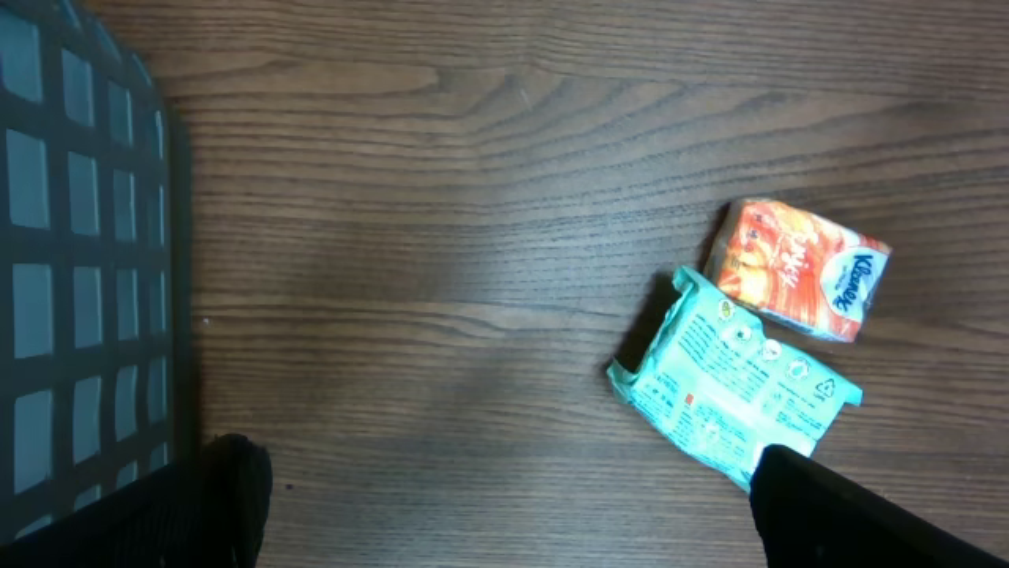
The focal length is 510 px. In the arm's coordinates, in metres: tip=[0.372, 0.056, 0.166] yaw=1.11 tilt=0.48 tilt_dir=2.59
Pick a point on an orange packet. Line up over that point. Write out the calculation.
Orange packet: at (793, 262)
Where the gripper would land: (488, 358)
Offset right in the image: about 0.149 m
Offset up in the image: about 0.051 m
Image right, in the arm's axes = (cos(yaw), sin(yaw)) = (cos(1.11), sin(1.11)) = (0.445, 0.896)
Image up, in the arm's axes = (-sin(yaw), cos(yaw)) = (-0.896, 0.445)
Move = offset right * image right + offset up * image up = 0.149 * (0.445, 0.896) + 0.051 * (-0.896, 0.445) = (0.021, 0.156) m
Target = tip + move = (0.372, 0.056) + (0.021, 0.156) = (0.393, 0.212) m
Length of the move = sqrt(0.021^2 + 0.156^2) = 0.157 m
Lined up already (within 0.02 m)? 0.157 >= 0.02, so no
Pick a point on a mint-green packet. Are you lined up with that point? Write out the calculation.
Mint-green packet: at (730, 392)
Where the gripper would land: (488, 358)
Offset right in the image: about 0.119 m
Offset up in the image: about -0.012 m
Image right, in the arm's axes = (cos(yaw), sin(yaw)) = (cos(1.11), sin(1.11)) = (0.445, 0.896)
Image up, in the arm's axes = (-sin(yaw), cos(yaw)) = (-0.896, 0.445)
Move = offset right * image right + offset up * image up = 0.119 * (0.445, 0.896) + (-0.012) * (-0.896, 0.445) = (0.064, 0.101) m
Target = tip + move = (0.372, 0.056) + (0.064, 0.101) = (0.436, 0.157) m
Length of the move = sqrt(0.064^2 + 0.101^2) = 0.120 m
Lined up (within 0.02 m)? 0.120 >= 0.02, so no
